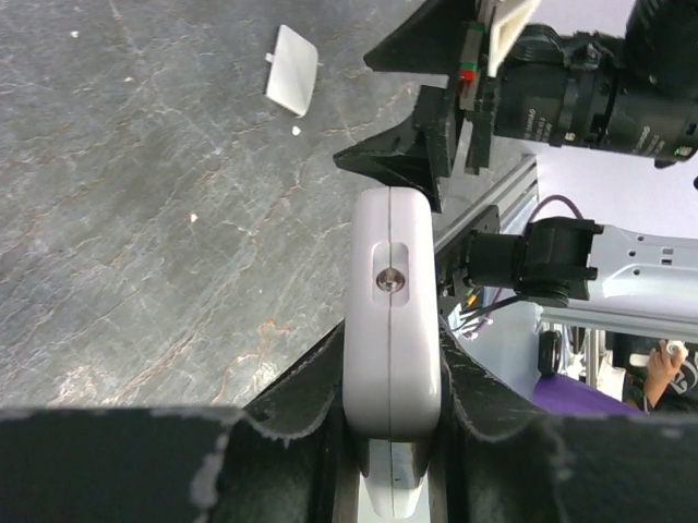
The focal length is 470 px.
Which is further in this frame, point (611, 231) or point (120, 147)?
point (611, 231)

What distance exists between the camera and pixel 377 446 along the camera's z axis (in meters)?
0.089

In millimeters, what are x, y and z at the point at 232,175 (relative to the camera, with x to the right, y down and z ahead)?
(-68, -51, 286)

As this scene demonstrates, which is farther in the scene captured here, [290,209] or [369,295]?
[290,209]

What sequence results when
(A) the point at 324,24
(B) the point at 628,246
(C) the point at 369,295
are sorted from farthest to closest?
(B) the point at 628,246 → (A) the point at 324,24 → (C) the point at 369,295

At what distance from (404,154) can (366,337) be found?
0.618 feet

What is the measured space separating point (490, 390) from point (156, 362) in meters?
0.211

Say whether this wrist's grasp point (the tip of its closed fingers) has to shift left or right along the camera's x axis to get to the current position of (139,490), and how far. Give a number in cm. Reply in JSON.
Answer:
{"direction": "left", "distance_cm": 2.8}

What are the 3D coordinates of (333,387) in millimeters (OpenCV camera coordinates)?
(-3, 25, 96)

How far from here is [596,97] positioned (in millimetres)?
222

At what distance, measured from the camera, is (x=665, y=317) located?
702 mm

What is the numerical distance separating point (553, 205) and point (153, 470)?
835 millimetres

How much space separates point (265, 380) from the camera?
320mm

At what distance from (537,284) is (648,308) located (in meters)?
0.369

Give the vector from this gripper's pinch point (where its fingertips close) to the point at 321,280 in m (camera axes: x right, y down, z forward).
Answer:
(-0.034, -0.005, 0.207)

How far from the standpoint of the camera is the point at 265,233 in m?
0.309

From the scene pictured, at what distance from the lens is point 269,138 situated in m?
0.306

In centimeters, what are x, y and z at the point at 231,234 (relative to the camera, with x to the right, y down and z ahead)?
(-6.9, -1.6, 28.9)

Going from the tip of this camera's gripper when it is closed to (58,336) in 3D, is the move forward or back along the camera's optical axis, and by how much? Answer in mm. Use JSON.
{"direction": "forward", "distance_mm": 72}

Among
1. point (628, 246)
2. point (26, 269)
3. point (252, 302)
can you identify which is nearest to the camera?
point (26, 269)

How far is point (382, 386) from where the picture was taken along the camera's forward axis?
0.081m

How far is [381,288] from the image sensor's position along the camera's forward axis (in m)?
0.087

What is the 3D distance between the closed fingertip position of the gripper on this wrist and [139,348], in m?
0.159

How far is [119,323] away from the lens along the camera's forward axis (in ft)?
0.792

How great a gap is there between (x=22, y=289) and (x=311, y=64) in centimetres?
21.7

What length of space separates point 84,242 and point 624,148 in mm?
269
